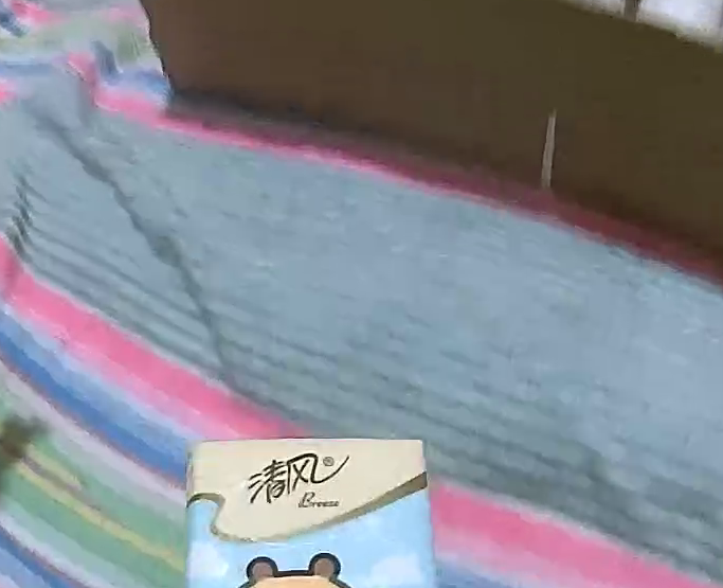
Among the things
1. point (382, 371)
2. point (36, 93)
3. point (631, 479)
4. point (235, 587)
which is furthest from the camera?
point (36, 93)

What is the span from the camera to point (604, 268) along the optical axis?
16.4cm

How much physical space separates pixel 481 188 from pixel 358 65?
0.165ft

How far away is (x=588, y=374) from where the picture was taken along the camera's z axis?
5.70 inches

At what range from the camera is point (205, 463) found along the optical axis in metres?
0.113

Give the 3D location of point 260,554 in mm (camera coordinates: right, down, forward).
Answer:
(-17, 43, 101)

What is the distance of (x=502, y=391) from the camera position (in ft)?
0.476

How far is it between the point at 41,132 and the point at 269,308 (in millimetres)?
120

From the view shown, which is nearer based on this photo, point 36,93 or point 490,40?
point 490,40

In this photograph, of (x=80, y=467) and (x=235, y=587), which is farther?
(x=80, y=467)

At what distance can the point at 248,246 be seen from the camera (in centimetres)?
17.9

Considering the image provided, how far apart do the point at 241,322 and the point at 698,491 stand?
0.119 metres

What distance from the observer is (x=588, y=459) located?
13.4cm

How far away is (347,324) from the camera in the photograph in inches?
6.32

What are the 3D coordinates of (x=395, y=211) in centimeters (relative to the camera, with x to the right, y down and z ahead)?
(1.0, -2.3, 18.3)

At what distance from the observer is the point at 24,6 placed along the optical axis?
345mm

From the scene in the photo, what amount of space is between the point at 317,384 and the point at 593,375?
0.066 metres

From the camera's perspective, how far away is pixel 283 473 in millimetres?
112

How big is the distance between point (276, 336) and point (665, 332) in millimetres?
98

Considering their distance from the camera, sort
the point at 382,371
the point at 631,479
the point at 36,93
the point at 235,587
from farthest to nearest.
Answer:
the point at 36,93 > the point at 382,371 > the point at 631,479 > the point at 235,587

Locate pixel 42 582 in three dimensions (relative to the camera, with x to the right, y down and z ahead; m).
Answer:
(-0.072, 0.062, 0.123)

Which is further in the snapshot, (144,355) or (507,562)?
(144,355)

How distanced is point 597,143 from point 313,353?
0.306ft
